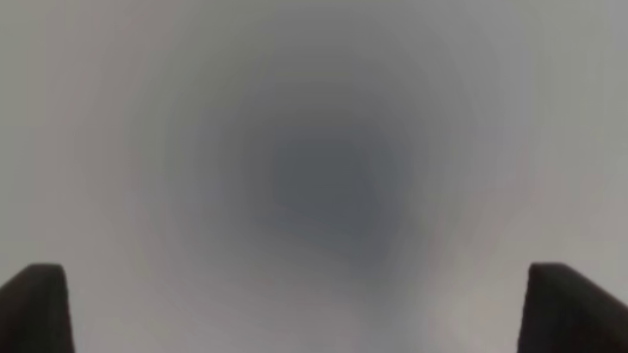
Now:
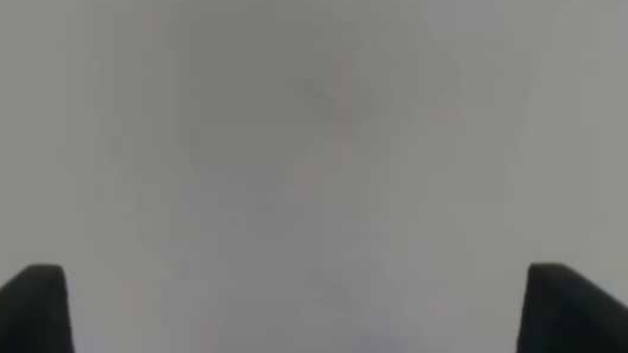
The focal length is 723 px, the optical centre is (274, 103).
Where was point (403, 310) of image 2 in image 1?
out of view
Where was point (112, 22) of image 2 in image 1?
[178, 166]
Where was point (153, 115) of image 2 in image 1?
[247, 277]
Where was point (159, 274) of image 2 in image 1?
out of view
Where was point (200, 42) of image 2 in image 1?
[277, 186]
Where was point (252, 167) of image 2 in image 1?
[357, 331]
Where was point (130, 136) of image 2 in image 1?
[230, 304]
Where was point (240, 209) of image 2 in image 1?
out of view
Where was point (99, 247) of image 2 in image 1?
out of view
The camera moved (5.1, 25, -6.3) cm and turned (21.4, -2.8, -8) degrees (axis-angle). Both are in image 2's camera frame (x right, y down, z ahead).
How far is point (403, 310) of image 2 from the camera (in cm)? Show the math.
Same point in image 1: out of view, so can't triangulate
Depth by eye: about 35.6 cm
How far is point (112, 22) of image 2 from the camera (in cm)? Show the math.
Same point in image 1: (178, 166)
Lens distortion: small
Corrected for the turn = (178, 166) rotated by (-21.4, 2.8, 8) degrees = (177, 446)
Shift in y = 446 - 22 = 424 px
Pixels from centre = 446 - 103 = 343 px
Depth = (focal length * move down - pixels from centre * move ahead) / shift = (723 * 25 - 343 * (-6.3)) / 424 = (18075 - (-2160.9)) / 424 = 20235.9 / 424 = 47.7 cm
